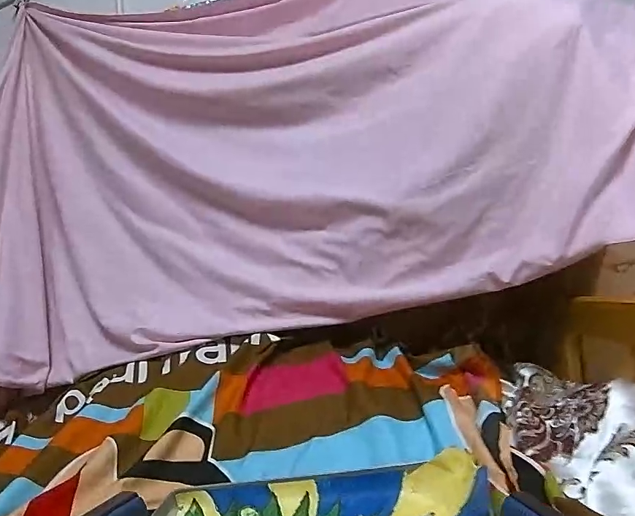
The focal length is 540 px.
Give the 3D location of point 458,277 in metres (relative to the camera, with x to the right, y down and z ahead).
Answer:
(0.199, 0.024, 0.756)

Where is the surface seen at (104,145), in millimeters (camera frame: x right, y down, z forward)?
(-433, -245, 1050)

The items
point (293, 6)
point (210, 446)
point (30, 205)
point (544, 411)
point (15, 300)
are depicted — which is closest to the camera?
point (544, 411)

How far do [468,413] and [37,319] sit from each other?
2.730 ft

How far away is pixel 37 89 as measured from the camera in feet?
3.80

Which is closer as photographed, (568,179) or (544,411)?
(544,411)

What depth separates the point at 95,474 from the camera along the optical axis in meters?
0.59

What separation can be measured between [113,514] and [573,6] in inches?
37.38

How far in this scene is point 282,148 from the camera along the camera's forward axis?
892 millimetres

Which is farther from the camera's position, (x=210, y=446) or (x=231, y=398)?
(x=231, y=398)

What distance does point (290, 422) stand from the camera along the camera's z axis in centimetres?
66.2

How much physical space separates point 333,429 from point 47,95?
3.369ft

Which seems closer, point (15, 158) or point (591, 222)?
point (591, 222)

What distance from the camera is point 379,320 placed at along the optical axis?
84.0 cm

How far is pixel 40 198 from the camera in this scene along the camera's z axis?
1093 millimetres

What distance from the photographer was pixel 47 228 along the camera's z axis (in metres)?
1.07

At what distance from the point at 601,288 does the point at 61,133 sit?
1.09 m

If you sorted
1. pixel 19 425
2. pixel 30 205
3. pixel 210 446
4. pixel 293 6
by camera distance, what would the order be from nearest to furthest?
1. pixel 210 446
2. pixel 19 425
3. pixel 30 205
4. pixel 293 6

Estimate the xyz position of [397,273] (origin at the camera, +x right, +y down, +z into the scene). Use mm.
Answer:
(115, 21, 785)

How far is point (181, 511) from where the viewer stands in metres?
0.57

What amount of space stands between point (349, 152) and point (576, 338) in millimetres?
446

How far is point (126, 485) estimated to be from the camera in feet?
1.89

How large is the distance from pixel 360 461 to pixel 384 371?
17.3 centimetres
